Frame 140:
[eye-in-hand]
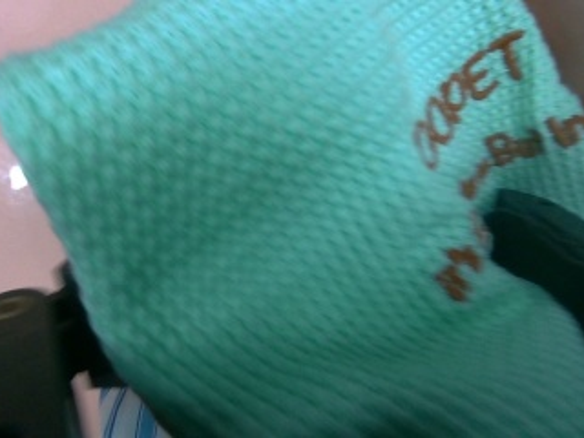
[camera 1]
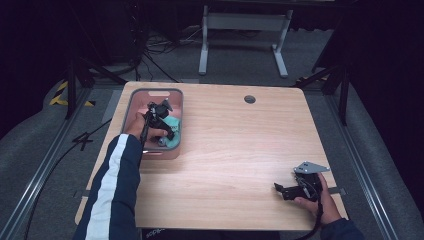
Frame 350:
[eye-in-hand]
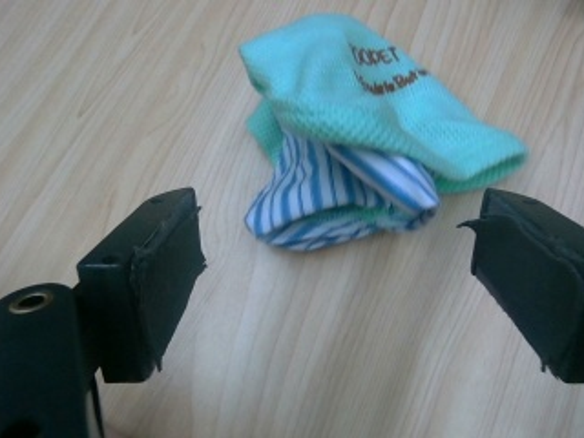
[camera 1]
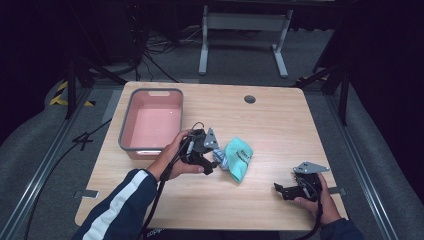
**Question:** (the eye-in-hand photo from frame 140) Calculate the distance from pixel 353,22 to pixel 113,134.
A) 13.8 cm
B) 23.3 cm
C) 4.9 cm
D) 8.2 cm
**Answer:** C

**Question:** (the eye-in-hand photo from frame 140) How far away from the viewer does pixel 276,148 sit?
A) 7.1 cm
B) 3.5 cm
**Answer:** A

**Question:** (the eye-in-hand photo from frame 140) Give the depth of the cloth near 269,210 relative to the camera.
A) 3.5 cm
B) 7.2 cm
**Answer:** B

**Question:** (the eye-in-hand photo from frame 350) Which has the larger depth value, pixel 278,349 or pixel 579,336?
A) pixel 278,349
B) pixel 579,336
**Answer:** A

